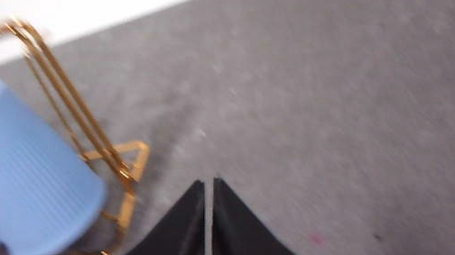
Move the jaws to point at the blue cup near x=40, y=195: how far each way? Measure in cm.
The planar move that aligns the end effector with the blue cup near x=40, y=195 is 11.2 cm to the left and 8.9 cm down.
How far forward must the end effector still travel before its fingertips draw even with the blue cup near x=40, y=195? Measure in cm.
In the pointing direction, the distance still to close between the jaws and the blue cup near x=40, y=195 is 12.7 cm.
